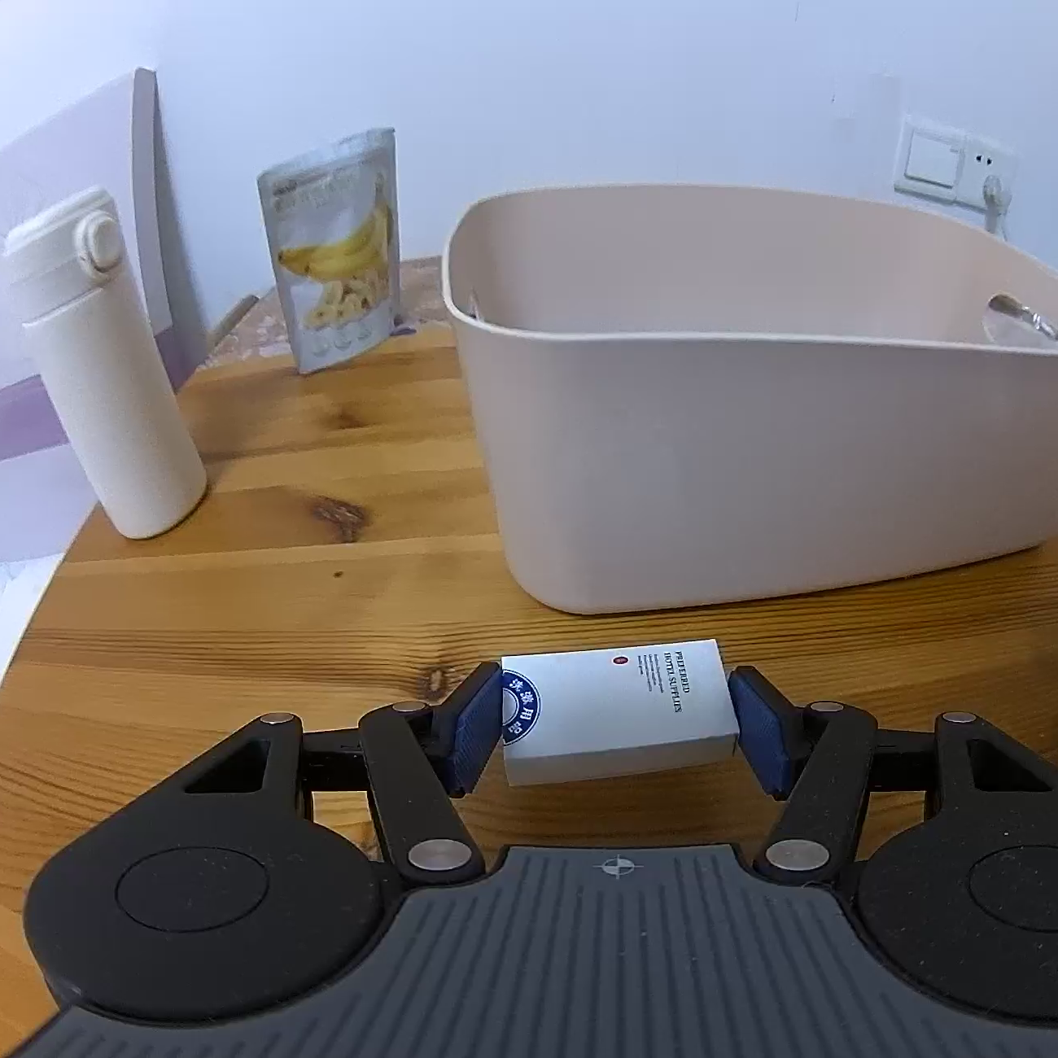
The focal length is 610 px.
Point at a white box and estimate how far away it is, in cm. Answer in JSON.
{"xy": [587, 714], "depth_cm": 13.8}
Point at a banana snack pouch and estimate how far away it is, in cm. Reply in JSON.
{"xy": [329, 203], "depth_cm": 31.6}
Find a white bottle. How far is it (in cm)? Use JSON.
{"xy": [153, 475], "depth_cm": 23.7}
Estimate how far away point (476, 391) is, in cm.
15.4
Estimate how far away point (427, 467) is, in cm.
29.3
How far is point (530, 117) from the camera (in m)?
0.471
